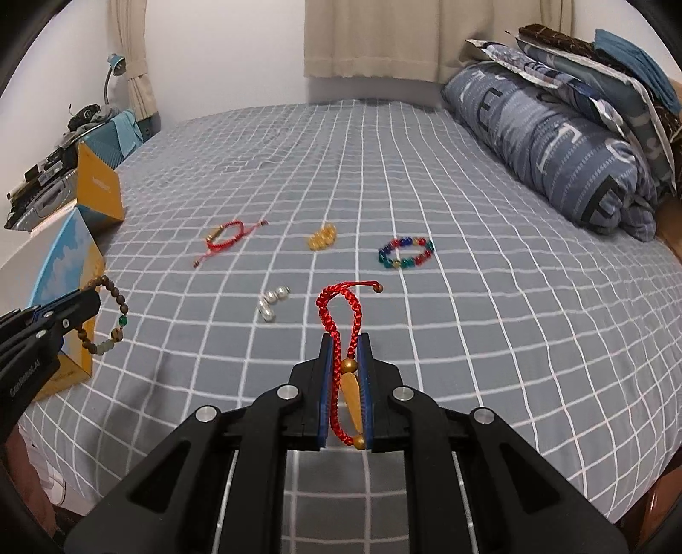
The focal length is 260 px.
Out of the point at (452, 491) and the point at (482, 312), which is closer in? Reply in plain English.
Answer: Between the point at (452, 491) and the point at (482, 312), the one that comes first in depth is the point at (452, 491).
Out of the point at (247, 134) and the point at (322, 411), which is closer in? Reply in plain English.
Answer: Between the point at (247, 134) and the point at (322, 411), the one that comes first in depth is the point at (322, 411).
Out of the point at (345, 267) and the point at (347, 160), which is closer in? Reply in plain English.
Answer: Between the point at (345, 267) and the point at (347, 160), the one that comes first in depth is the point at (345, 267).
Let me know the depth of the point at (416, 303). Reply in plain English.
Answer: The distance between the lens and the point at (416, 303) is 26.0 centimetres.
